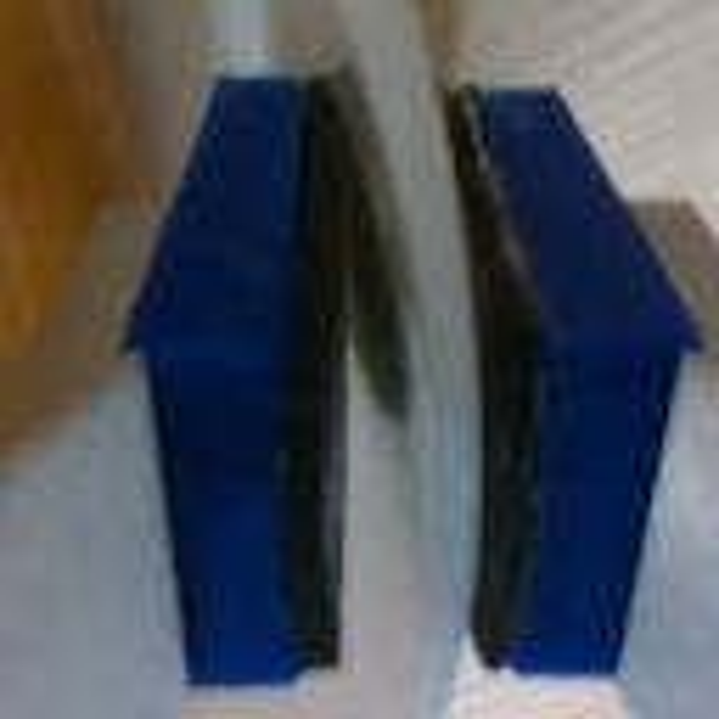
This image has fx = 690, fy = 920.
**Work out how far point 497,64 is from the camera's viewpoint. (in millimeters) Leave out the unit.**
89

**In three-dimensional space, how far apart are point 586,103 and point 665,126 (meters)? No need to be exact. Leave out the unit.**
0.01

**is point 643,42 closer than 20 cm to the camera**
yes

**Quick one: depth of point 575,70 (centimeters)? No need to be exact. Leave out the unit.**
9

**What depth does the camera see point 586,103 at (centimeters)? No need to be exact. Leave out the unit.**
9

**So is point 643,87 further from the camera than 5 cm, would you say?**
yes

